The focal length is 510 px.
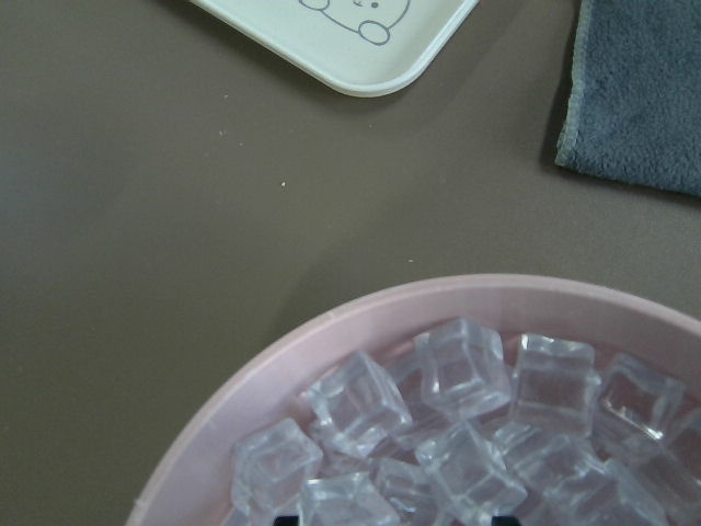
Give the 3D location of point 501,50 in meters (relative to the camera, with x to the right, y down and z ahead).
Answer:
(0.077, -0.108, 0.260)

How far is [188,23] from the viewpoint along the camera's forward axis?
0.292 metres

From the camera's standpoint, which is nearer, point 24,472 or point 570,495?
point 570,495

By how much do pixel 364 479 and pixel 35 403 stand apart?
0.572 ft

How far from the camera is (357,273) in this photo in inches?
9.42

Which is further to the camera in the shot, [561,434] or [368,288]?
[368,288]

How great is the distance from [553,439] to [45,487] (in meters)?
0.222

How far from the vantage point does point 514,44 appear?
0.260 m

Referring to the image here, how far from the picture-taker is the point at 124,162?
0.272m

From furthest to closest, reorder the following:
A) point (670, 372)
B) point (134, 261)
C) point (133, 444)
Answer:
point (134, 261)
point (133, 444)
point (670, 372)

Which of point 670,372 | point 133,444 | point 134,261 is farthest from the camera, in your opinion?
point 134,261

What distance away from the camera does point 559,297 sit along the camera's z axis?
0.143 meters

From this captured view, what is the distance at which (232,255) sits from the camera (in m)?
0.250

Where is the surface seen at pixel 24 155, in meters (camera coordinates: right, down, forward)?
(-0.183, -0.059, 0.282)

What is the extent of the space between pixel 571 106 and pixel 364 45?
11.0 cm

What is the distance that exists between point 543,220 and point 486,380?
107 millimetres

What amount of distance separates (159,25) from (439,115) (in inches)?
6.81

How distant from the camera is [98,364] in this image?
0.800 ft

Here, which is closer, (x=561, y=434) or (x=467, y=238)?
(x=561, y=434)

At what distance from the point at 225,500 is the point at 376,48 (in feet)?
0.731

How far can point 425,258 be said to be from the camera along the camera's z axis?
0.777 ft

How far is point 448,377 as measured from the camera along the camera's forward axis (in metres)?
0.158

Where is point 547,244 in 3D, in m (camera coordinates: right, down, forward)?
(0.089, -0.008, 0.231)
